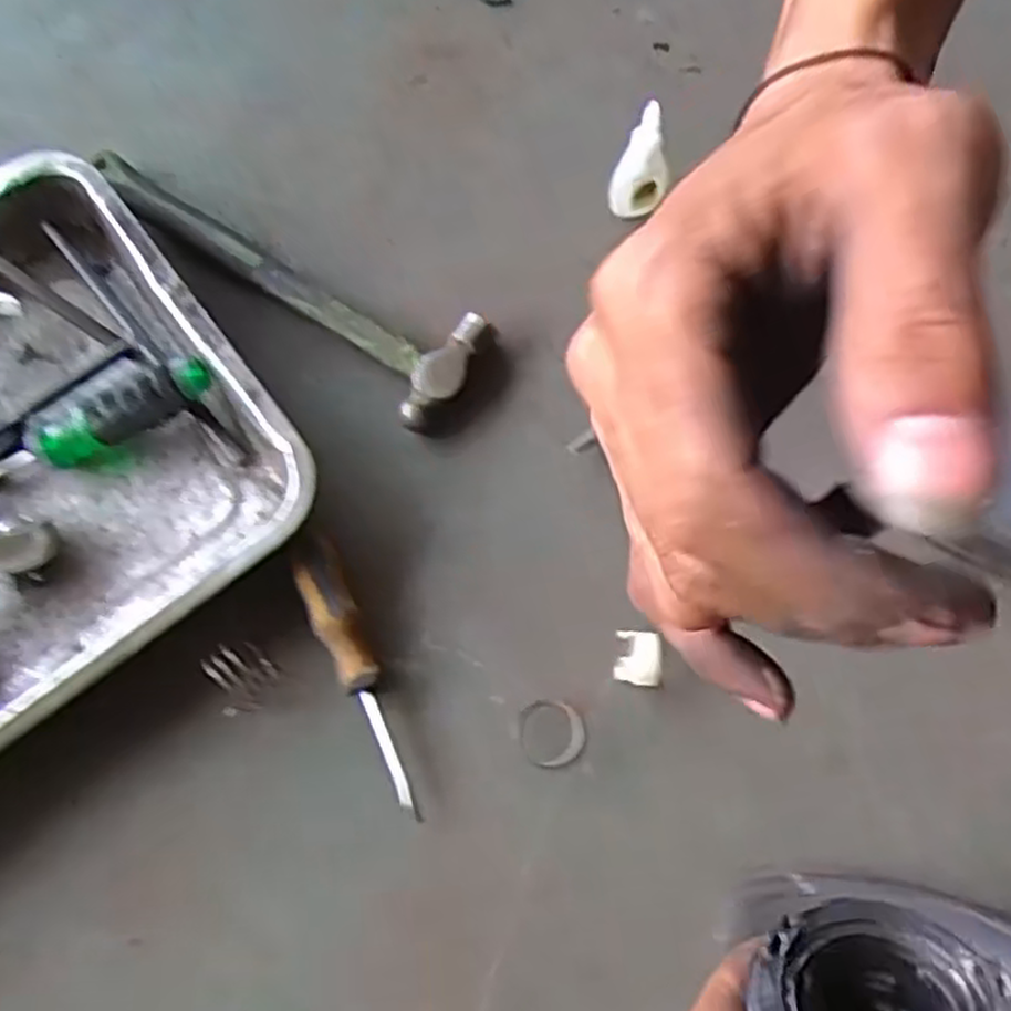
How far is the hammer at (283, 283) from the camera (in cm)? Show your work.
Opposite edges: (92, 160), (486, 334)
Actual size across the view ≈ 25.8 cm
Size in the image = √((486 − 92)² + (334 − 160)²) = 431 px
Focal length ≈ 880 px
Depth = focal length × actual size ÷ size in the image = 880 × 25.8 ÷ 431 = 52.7 cm
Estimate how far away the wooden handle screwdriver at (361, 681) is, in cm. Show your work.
Opposite edges: (303, 532), (418, 820)
Actual size across the view ≈ 16.2 cm
Size in the image = √((418 − 303)² + (820 − 532)²) = 310 px
Depth = focal length × actual size ÷ size in the image = 880 × 16.2 ÷ 310 = 46.0 cm
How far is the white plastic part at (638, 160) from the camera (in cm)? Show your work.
Opposite edges: (660, 106), (611, 212)
Actual size across the view ≈ 6.8 cm
Size in the image = √((660 − 611)² + (212 − 106)²) = 117 px
Depth = focal length × actual size ÷ size in the image = 880 × 6.8 ÷ 117 = 51.1 cm
